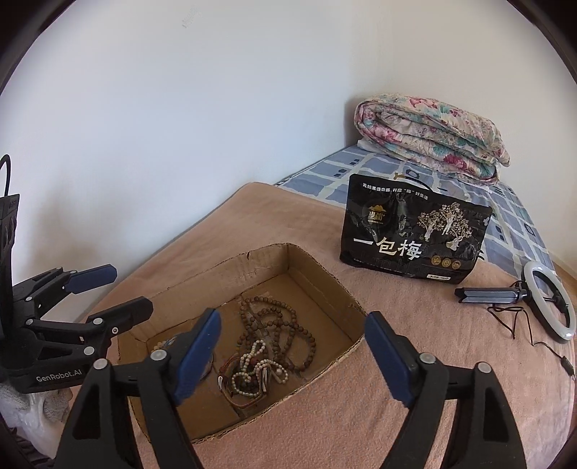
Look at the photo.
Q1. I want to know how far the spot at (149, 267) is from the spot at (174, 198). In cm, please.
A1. about 14.6 cm

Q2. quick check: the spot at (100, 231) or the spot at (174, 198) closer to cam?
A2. the spot at (100, 231)

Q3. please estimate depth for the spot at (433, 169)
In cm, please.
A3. about 78.8 cm

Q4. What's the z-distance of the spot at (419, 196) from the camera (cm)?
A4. about 26.4 cm

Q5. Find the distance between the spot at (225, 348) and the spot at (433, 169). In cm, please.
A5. about 101.8 cm

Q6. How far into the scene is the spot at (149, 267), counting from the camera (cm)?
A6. about 35.2 cm

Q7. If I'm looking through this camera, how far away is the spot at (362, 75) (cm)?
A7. about 84.6 cm

